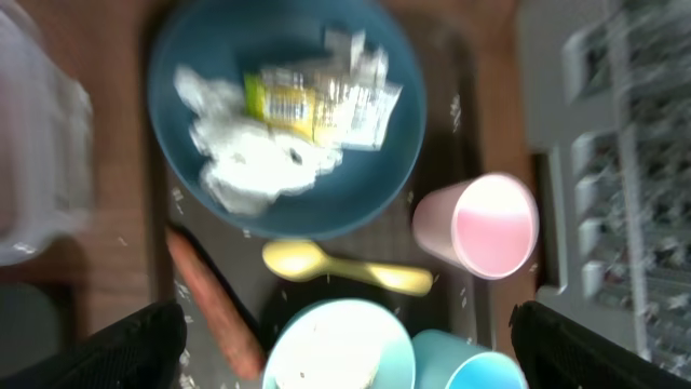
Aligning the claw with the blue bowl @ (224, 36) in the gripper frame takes 9.5 centimetres left and 6.4 centimetres up.
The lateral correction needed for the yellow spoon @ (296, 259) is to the left.
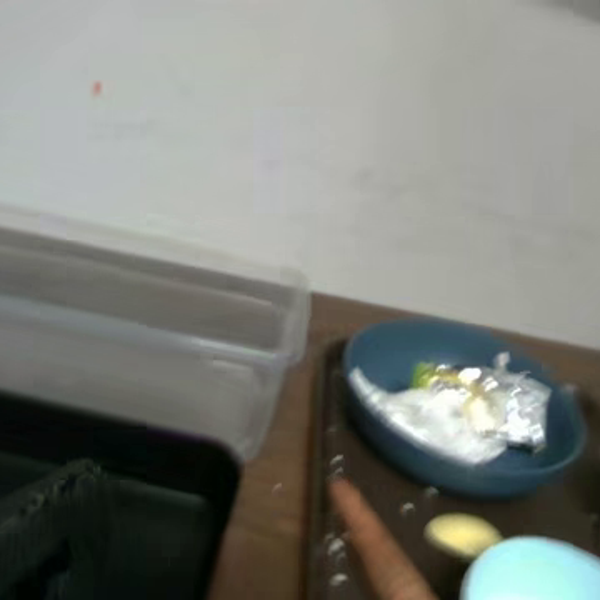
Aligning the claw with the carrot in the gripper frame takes 0.1 centimetres right and 19.5 centimetres down.
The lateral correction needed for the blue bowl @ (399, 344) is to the right.
